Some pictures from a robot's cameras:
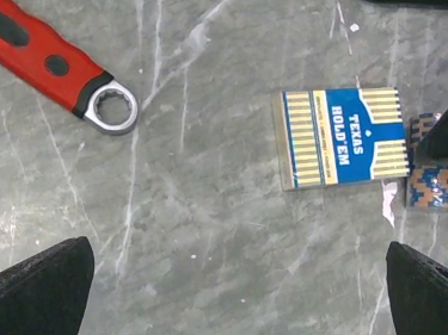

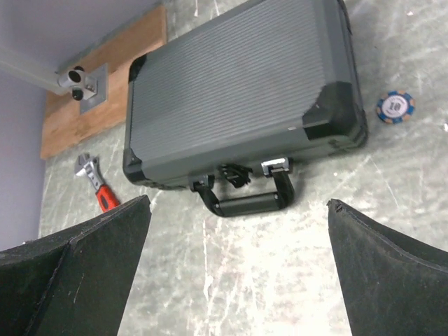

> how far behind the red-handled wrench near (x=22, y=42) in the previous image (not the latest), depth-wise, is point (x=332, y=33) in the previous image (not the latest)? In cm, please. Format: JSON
{"result_cm": 7.0}
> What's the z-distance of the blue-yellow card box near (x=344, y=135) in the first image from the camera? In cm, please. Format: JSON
{"result_cm": 35.0}
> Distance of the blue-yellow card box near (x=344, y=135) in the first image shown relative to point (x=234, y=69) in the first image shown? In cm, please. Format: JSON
{"result_cm": 8.8}
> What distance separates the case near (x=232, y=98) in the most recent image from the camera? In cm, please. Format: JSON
{"result_cm": 36.2}
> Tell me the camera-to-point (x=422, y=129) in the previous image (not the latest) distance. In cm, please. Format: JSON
{"result_cm": 35.7}
